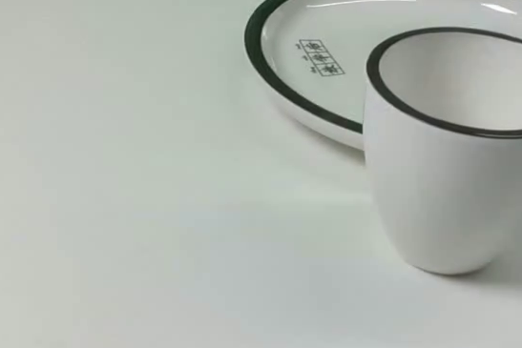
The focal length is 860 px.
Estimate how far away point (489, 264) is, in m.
0.333
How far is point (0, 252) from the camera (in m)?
0.319
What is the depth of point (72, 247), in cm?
32.4
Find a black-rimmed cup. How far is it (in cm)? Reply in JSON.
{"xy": [477, 100], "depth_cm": 33.3}
